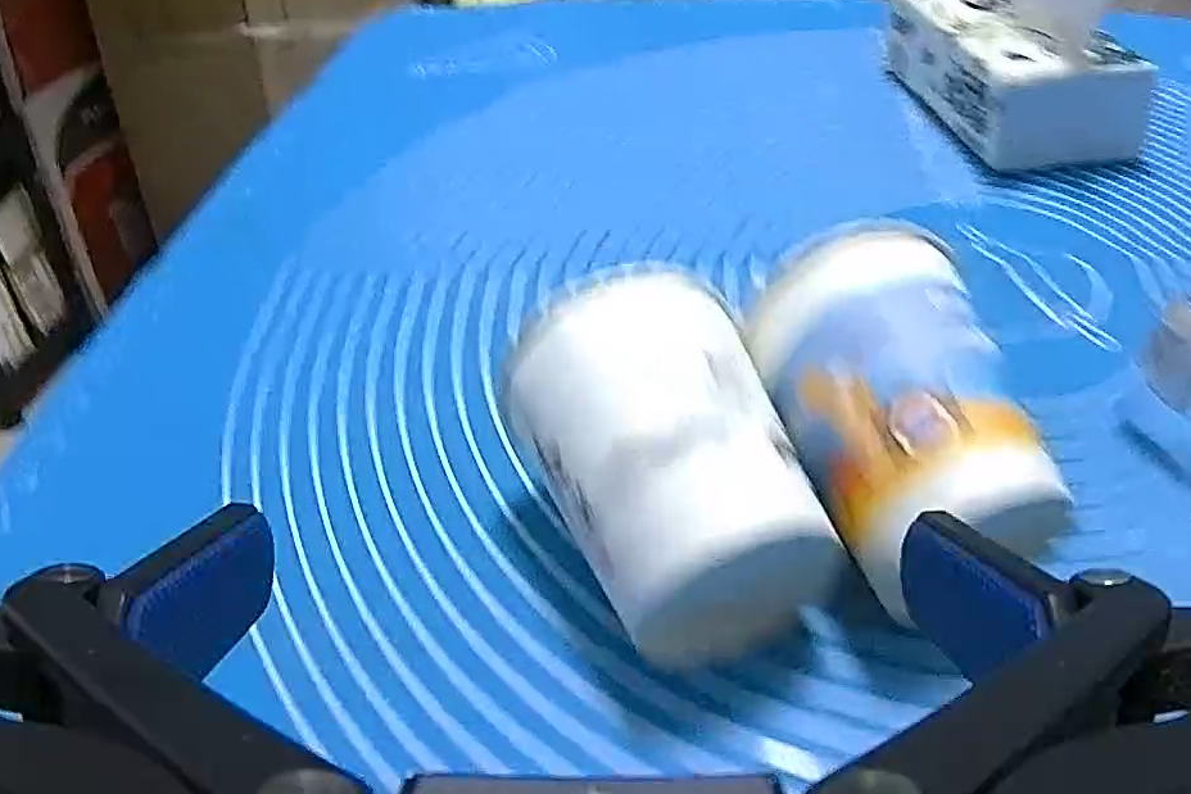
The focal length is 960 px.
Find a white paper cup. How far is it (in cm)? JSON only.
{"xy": [662, 462], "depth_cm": 19.8}
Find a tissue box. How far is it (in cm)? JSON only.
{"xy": [1019, 80], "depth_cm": 36.8}
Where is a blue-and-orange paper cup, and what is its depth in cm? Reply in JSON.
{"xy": [906, 393], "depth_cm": 20.7}
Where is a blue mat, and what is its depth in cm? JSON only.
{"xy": [384, 245], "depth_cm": 38.0}
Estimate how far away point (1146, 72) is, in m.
0.369
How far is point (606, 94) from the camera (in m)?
0.488
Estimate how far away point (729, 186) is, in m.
0.402
